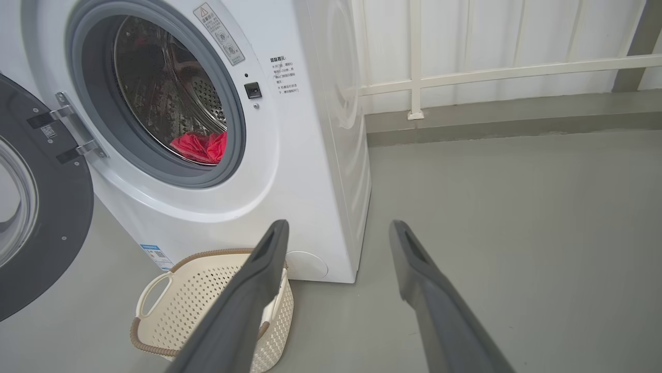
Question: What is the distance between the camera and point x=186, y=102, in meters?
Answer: 0.704 meters

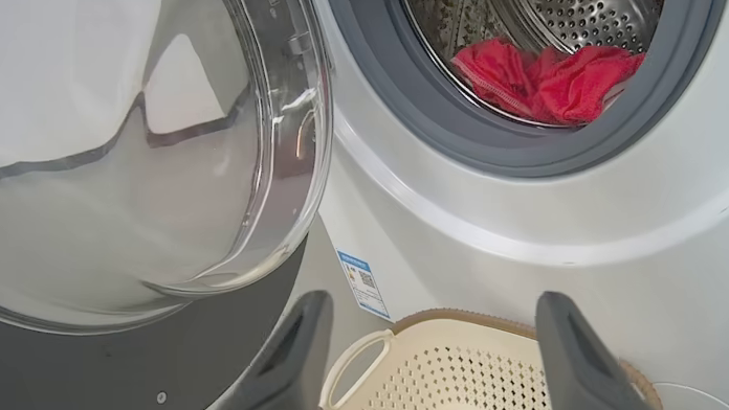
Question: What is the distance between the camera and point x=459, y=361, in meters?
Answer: 0.556 meters

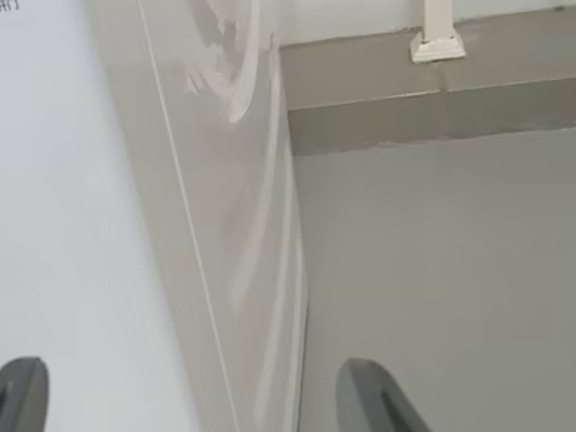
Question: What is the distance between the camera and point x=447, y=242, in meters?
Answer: 0.828 meters

